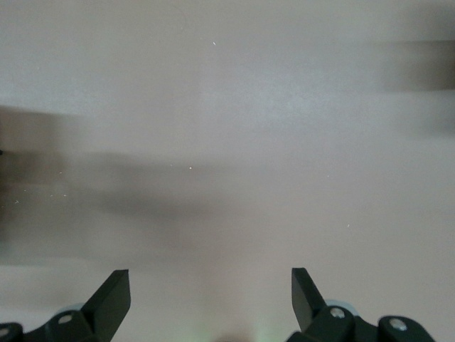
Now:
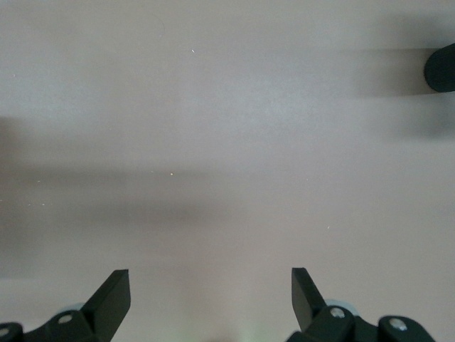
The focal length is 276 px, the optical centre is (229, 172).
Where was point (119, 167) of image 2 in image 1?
[139, 160]
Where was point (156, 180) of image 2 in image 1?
[175, 174]
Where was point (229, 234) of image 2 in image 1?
[246, 230]
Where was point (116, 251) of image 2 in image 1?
[135, 243]
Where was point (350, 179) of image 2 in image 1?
[373, 176]
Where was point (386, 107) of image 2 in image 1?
[413, 103]
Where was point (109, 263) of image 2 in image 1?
[128, 254]
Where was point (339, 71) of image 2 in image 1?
[365, 65]
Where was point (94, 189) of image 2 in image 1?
[113, 181]
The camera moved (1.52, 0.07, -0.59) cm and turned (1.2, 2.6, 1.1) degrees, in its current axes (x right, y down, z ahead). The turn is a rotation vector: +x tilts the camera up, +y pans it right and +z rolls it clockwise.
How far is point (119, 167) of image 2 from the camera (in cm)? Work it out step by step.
In image 1: (139, 160)
Lens distortion: small
Corrected for the turn = (139, 160) rotated by (-1.2, -2.6, -1.1) degrees = (125, 168)
Parallax in x = 125 - 119 = 6 px, too small to triangulate
Depth by eye ≈ 63.2 cm
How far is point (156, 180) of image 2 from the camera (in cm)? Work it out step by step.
In image 1: (175, 174)
Lens distortion: small
Corrected for the turn = (175, 174) rotated by (-1.2, -2.6, -1.1) degrees = (162, 181)
Parallax in x = 162 - 156 = 6 px, too small to triangulate
Depth by eye ≈ 63.7 cm
